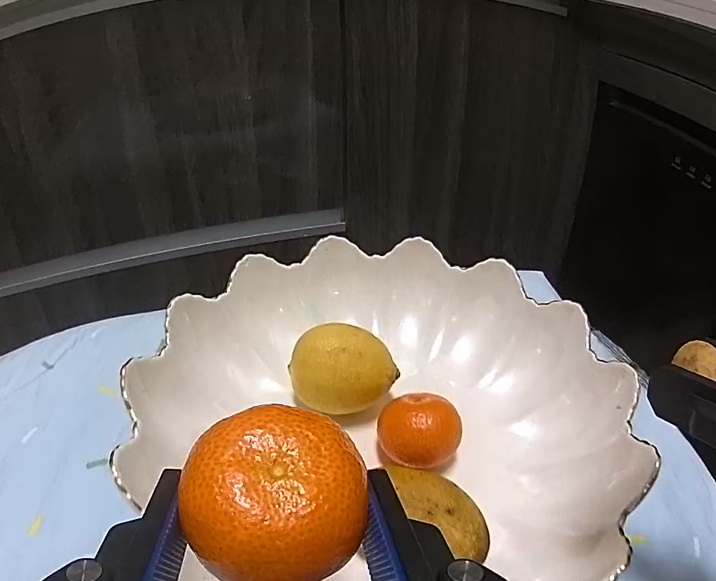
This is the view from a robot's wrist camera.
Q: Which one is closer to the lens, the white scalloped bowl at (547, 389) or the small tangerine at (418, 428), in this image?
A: The small tangerine.
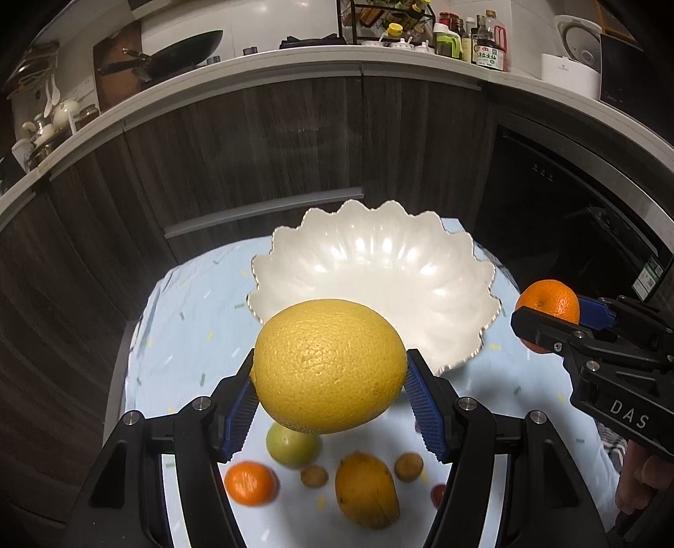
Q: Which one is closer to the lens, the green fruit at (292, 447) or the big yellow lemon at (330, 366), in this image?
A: The big yellow lemon.
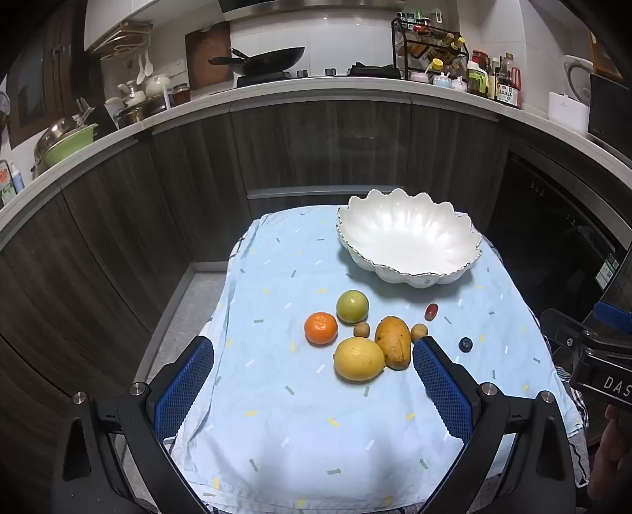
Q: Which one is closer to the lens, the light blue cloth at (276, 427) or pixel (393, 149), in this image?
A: The light blue cloth at (276, 427).
